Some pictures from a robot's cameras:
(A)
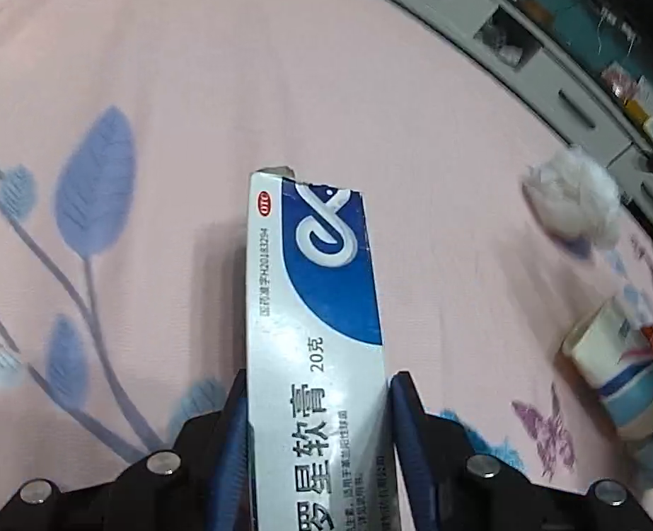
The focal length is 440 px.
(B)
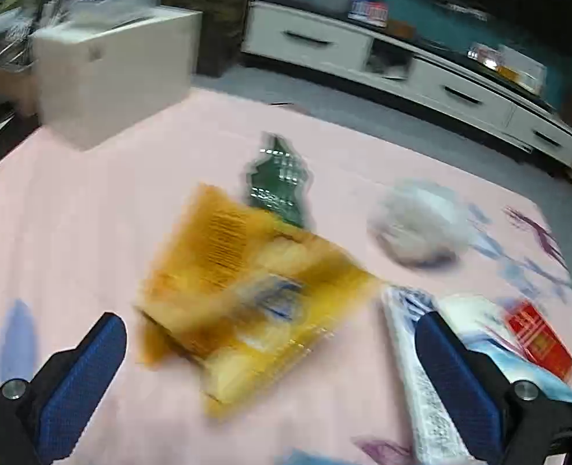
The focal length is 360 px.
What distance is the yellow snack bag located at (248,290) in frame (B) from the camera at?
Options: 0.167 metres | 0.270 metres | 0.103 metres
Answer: 0.167 metres
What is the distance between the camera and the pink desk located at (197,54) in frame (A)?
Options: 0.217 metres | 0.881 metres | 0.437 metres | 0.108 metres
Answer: 0.217 metres
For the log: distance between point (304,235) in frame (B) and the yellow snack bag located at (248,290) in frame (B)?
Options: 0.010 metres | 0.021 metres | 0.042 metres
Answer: 0.042 metres
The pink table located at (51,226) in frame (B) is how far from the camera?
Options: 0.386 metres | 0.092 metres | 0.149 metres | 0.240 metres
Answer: 0.240 metres
